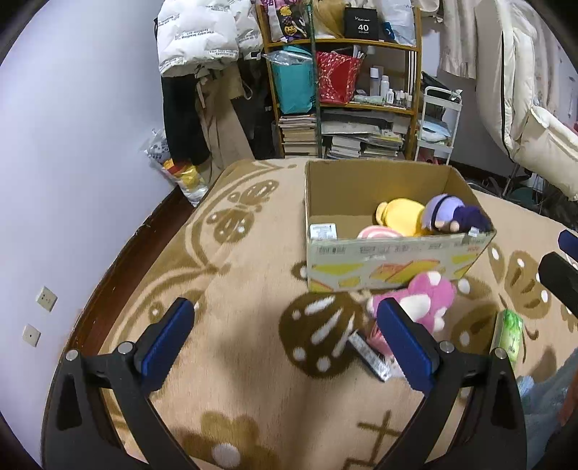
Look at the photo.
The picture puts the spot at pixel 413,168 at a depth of 288 mm.
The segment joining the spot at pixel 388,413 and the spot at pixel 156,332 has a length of 256 mm.
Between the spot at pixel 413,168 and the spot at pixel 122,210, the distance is 1170 mm.
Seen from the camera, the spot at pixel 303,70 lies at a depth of 749 mm.
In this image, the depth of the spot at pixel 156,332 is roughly 73 mm.
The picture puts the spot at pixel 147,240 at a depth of 1058 mm.
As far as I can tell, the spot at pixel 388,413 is 173 mm from the camera.
